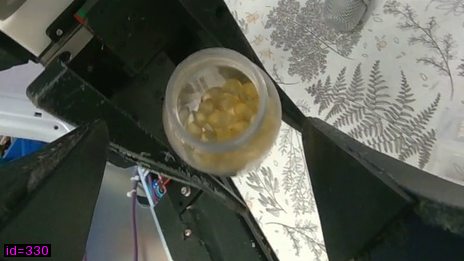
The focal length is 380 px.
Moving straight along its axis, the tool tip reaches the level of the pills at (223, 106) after 1.1 cm.
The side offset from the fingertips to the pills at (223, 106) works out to 0.8 cm right.
